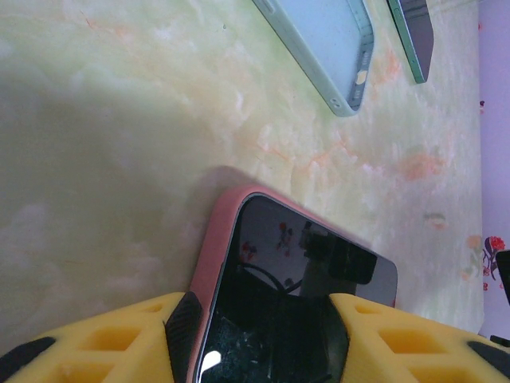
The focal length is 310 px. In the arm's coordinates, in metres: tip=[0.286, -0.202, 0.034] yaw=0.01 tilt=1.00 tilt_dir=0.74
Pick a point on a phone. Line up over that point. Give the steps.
Phone: pixel (272, 265)
Where the gripper would land: (233, 284)
Offset right in the image ≈ 0.019 m
Offset up in the image ≈ 0.004 m
Image right, in the arm's axes = (cos(yaw), sin(yaw)) = (cos(0.01), sin(0.01)) = (1.000, 0.010)
Image up, in the arm's axes = (-sin(yaw), cos(yaw)) = (-0.010, 1.000)
Move = offset right × image right + offset up × image up = 0.019 × (1.000, 0.010) + 0.004 × (-0.010, 1.000) = (0.019, 0.004) m
Target = tip + move = (0.286, -0.202) + (0.019, 0.004) = (0.305, -0.198) m
Distance to move = √(0.019² + 0.004²) = 0.019 m
Lined up to begin with (within 0.02 m)? 0.019 < 0.02, so yes
